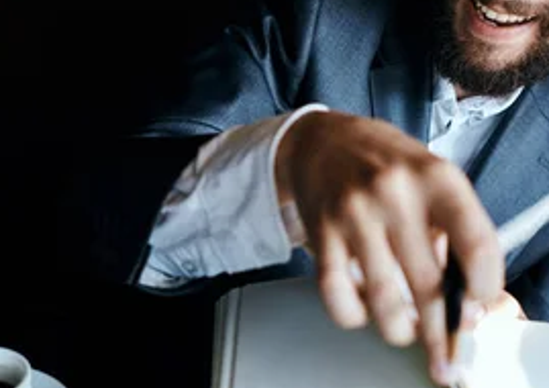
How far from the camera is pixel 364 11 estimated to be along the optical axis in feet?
4.18

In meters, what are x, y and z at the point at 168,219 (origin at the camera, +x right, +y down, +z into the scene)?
(-0.10, 0.02, 0.90)

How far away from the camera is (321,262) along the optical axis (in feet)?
2.28

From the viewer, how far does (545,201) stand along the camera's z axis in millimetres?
1347

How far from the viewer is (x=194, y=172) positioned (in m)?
0.88

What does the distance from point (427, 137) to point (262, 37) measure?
27 centimetres

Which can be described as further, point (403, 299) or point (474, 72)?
point (474, 72)

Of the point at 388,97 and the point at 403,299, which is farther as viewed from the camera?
the point at 388,97

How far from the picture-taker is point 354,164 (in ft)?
2.32

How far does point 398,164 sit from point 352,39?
0.60 m

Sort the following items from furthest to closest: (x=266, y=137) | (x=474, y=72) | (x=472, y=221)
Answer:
(x=474, y=72) → (x=266, y=137) → (x=472, y=221)

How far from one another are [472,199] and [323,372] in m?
0.22

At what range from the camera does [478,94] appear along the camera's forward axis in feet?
4.27

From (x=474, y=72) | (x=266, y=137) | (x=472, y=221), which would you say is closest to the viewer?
(x=472, y=221)

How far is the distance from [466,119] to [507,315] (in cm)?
41

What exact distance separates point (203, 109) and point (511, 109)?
47cm

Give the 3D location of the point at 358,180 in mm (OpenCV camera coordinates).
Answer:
(59, -10, 691)

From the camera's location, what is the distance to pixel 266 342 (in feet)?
2.70

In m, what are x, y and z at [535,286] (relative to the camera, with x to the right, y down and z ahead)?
(0.37, 0.13, 1.42)

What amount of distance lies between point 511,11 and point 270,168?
0.56 m

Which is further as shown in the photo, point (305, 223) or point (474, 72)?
point (474, 72)

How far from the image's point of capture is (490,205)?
1316 millimetres

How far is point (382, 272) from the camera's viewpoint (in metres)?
0.67
